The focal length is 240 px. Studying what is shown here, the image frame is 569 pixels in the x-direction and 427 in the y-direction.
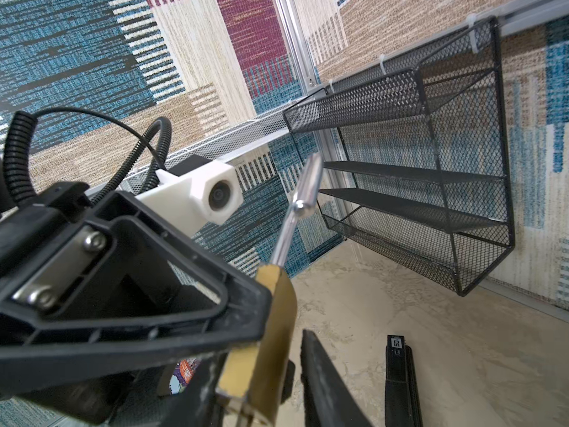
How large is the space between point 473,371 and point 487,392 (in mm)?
25

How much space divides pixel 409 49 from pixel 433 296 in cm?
39.3

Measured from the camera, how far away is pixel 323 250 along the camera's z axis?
0.78m

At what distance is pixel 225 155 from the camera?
51.9 centimetres

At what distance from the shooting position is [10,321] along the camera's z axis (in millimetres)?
61

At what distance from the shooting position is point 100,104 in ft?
1.50

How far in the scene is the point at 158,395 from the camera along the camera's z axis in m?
0.10

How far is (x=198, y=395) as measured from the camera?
0.206ft

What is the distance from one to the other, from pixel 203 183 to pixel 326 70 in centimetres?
54.0

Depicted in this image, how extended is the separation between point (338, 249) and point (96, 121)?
64.1cm

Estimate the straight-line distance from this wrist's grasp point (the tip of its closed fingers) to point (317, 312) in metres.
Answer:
0.46

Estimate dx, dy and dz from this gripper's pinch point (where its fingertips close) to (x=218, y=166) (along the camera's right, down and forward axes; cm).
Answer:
(-3.7, -7.9, 6.7)

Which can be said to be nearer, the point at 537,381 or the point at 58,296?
the point at 58,296

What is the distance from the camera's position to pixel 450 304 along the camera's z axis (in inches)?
17.33

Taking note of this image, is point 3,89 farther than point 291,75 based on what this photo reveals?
No

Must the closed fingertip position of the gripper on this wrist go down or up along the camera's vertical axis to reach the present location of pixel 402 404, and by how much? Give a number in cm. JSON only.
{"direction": "down", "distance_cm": 15.6}

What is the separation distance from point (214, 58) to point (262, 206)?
0.35 metres

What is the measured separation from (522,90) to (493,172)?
0.358ft

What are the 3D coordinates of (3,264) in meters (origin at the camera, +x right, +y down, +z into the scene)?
(-0.089, 0.015, 0.069)

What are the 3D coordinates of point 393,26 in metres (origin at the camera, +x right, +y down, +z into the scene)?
(0.177, -0.288, 0.407)

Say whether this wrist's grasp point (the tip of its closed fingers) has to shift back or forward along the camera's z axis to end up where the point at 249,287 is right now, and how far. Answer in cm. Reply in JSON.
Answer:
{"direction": "back", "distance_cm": 1.8}

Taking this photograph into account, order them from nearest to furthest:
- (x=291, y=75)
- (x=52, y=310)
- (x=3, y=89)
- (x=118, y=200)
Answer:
1. (x=52, y=310)
2. (x=118, y=200)
3. (x=3, y=89)
4. (x=291, y=75)

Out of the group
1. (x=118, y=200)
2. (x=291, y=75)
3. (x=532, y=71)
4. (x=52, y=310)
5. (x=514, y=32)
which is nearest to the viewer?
(x=52, y=310)

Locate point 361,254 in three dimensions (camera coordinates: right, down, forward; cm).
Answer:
(19.5, 9.9, 63.6)

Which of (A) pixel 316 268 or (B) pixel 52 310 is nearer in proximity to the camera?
(B) pixel 52 310

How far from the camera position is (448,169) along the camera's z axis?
1.469 feet

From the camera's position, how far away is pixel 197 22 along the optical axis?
19.92 inches
